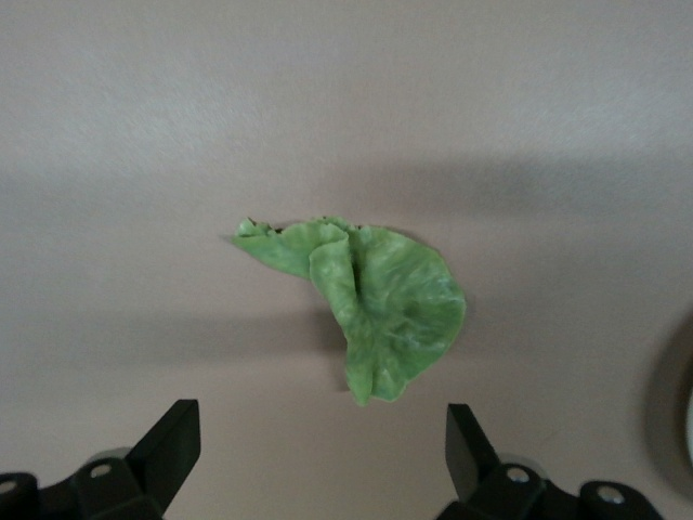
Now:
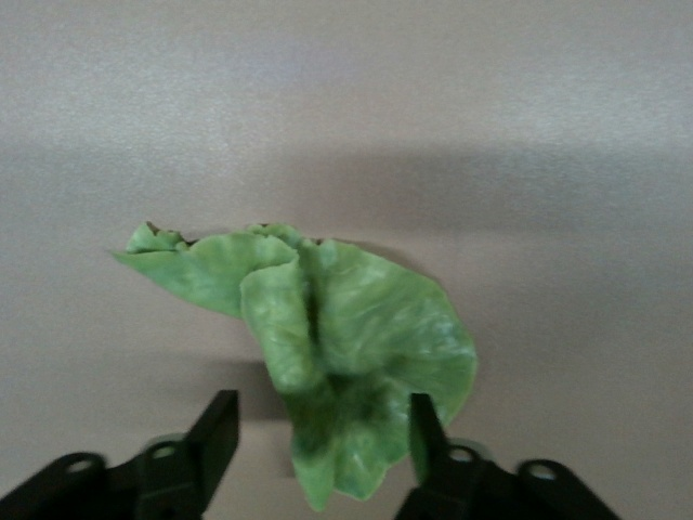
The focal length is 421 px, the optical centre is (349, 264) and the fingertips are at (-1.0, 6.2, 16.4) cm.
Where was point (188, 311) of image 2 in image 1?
[275, 274]
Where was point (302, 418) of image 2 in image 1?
[352, 340]
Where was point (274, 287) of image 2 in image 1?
[334, 255]
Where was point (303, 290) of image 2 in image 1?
[350, 258]
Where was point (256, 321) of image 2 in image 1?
[322, 277]
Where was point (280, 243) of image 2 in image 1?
[336, 228]
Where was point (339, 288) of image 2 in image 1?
[374, 255]
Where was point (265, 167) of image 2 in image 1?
[324, 179]
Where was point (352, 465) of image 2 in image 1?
[383, 377]
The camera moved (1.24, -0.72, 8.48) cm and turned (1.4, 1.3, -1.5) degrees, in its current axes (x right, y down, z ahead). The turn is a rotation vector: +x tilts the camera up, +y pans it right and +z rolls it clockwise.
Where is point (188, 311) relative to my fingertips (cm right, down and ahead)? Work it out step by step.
In image 1: (275, 274)
Lens distortion: small
With the camera's turn undone = (275, 274) rotated by (-1.4, -1.3, 1.5) degrees = (265, 282)
Disparity in x = 265 - 188 = 77 px
Pixels from centre = 265 - 349 = -84 px
Depth = (focal length * move right - pixels from centre * move ahead) / disparity = (421 * 1.24 - (-84) * 8.48) / 77 = (522.04 - (-712.32)) / 77 = 1234.36 / 77 = 16.0 cm
Right of the camera = (x - centre x) * depth / focal length = (188 - 349) * 16.0 / 421 = -6.1 cm
Down from the camera = (y - centre y) * depth / focal length = (311 - 264) * 16.0 / 421 = 1.8 cm
Offset = (right, down, depth) - fingertips = (-6.1, 1.8, 16.0) - (-1.0, 6.2, 16.4) = (-5.1, -4.4, -0.4) cm
Between the fingers? no
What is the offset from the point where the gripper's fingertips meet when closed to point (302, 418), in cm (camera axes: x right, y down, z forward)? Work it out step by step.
In image 1: (352, 340)
Lens distortion: small
With the camera's turn undone = (352, 340) rotated by (-1.4, -1.3, 1.5) degrees = (340, 351)
Disparity in y = 351 - 418 = -67 px
Pixels from centre = 351 - 264 = 87 px
Depth = (focal length * move down - pixels from centre * move ahead) / disparity = (421 * (-0.72) - 87 * 8.48) / (-67) = (-303.12 - 737.76) / (-67) = -1040.88 / (-67) = 15.5 cm
Right of the camera = (x - centre x) * depth / focal length = (302 - 349) * 15.5 / 421 = -1.7 cm
Down from the camera = (y - centre y) * depth / focal length = (418 - 264) * 15.5 / 421 = 5.7 cm
Offset = (right, down, depth) - fingertips = (-1.7, 5.7, 15.5) - (-1.0, 6.2, 16.4) = (-0.7, -0.5, -0.9) cm
Between the fingers? yes
